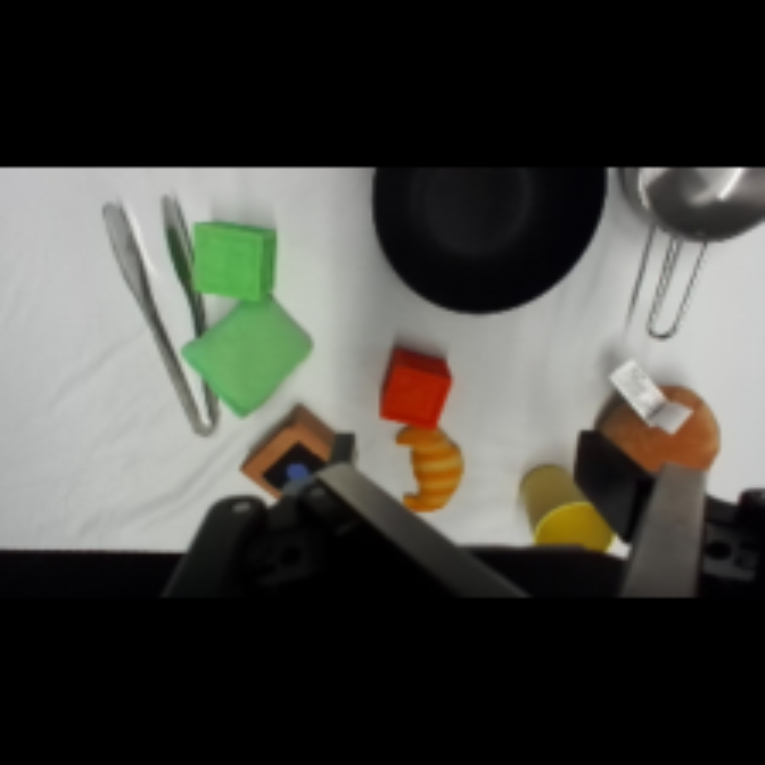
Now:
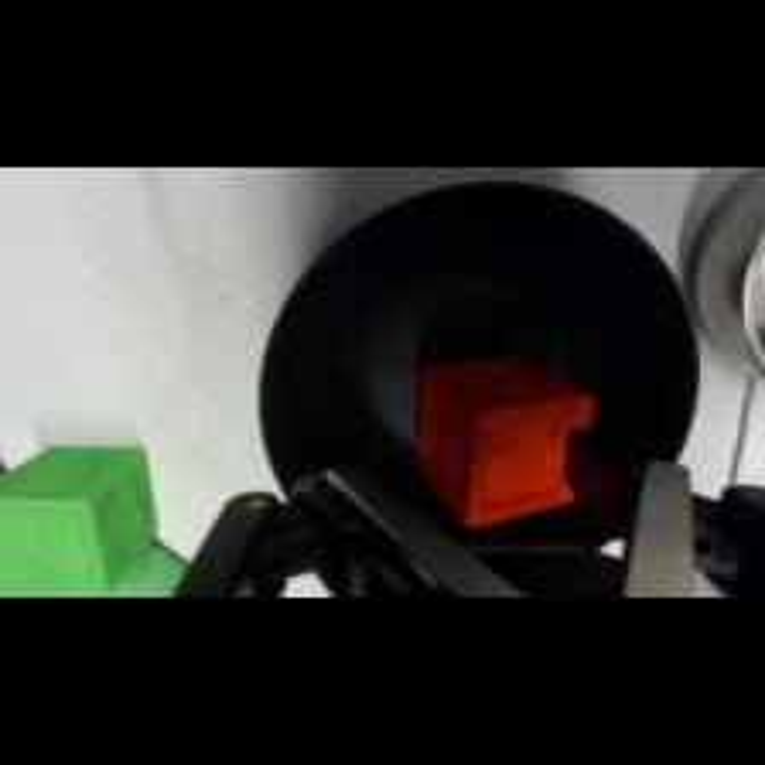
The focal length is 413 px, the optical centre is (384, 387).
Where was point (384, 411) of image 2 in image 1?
[427, 224]
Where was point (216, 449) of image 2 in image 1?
[321, 237]
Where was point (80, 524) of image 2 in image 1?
[254, 251]
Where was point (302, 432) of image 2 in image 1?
[386, 213]
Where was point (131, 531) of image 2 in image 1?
[268, 275]
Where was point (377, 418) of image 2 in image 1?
[423, 228]
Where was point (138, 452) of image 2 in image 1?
[274, 231]
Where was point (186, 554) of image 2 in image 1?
[288, 310]
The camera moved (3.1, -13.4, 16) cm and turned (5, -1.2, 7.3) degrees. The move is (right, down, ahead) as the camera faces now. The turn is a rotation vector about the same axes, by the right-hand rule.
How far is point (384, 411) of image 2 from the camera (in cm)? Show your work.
In image 1: (427, 224)
Lens distortion: small
Corrected for the turn = (427, 224) rotated by (-5, 1.2, -7.3) degrees = (416, 260)
Shift in y = 260 - 411 = -151 px
Pixels from centre = 260 - 387 = -127 px
Depth = (focal length * move down - pixels from centre * move ahead) / shift = (413 * (-13.4) - (-127) * 16) / (-151) = (-5534.2 - (-2032)) / (-151) = -3502.2 / (-151) = 23.2 cm
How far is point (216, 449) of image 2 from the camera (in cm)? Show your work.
In image 1: (321, 237)
Lens distortion: small
Corrected for the turn = (321, 237) rotated by (-5, 1.2, -7.3) degrees = (316, 285)
Shift in y = 285 - 449 = -164 px
Pixels from centre = 285 - 387 = -102 px
Depth = (focal length * move down - pixels from centre * move ahead) / shift = (413 * (-13.4) - (-102) * 16) / (-164) = (-5534.2 - (-1632)) / (-164) = -3902.2 / (-164) = 23.8 cm
